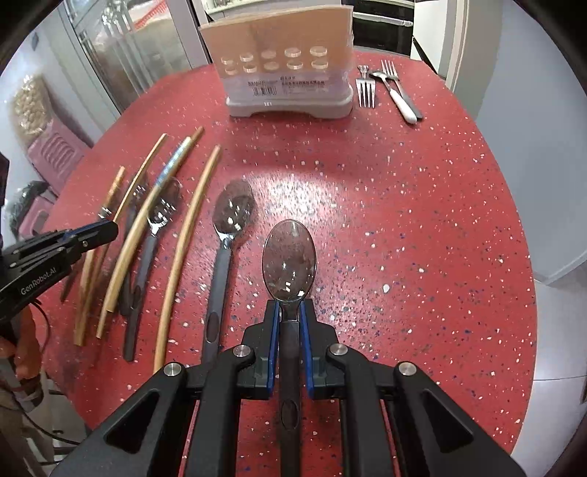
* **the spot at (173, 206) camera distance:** 17.9 cm
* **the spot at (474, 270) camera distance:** 12.2 cm
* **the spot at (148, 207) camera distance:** 18.1 cm
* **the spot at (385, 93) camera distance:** 23.4 cm
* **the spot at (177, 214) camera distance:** 18.2 cm
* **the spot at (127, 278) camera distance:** 15.9 cm
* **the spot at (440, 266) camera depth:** 12.9 cm
